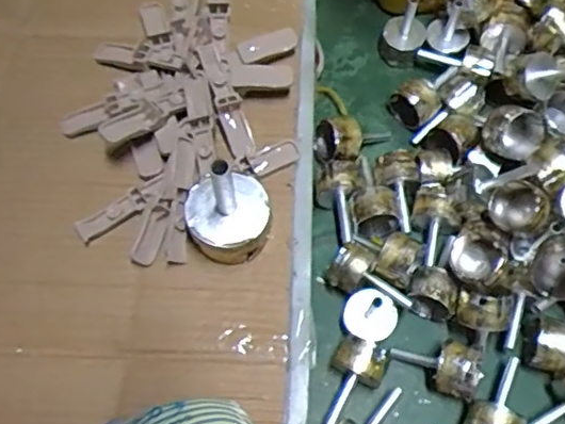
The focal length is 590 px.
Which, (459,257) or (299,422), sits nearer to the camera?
(299,422)

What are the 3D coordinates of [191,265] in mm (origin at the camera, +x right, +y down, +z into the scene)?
(-71, 42, 467)

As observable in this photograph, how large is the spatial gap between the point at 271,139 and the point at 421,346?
0.384 metres

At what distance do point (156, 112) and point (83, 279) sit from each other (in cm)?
14.5

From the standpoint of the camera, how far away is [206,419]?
1.117 ft

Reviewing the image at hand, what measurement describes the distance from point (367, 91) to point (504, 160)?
0.731 ft

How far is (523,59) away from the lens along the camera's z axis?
2.640 ft

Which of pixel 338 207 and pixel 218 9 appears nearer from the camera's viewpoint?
pixel 218 9

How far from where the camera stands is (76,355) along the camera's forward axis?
1.444 ft

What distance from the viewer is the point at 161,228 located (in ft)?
1.539

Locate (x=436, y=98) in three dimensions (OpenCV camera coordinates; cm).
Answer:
(21.3, -15.7, 82.4)

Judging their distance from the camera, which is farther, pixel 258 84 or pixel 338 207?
pixel 338 207

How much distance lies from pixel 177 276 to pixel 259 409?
12.1 cm

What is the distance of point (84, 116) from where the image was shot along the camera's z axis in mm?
525

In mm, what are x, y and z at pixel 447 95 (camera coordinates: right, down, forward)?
(228, -161, 823)

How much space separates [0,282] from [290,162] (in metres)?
0.248

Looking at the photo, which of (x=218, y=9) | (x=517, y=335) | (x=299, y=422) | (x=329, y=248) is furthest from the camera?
(x=329, y=248)

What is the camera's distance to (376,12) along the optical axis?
0.944 m

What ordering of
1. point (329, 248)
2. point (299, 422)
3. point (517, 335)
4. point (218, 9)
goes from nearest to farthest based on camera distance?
point (299, 422) → point (218, 9) → point (517, 335) → point (329, 248)

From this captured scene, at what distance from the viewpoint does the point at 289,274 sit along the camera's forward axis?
0.466 metres

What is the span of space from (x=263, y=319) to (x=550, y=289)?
0.393 metres

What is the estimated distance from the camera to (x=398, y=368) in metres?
0.724

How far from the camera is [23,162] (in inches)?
19.98
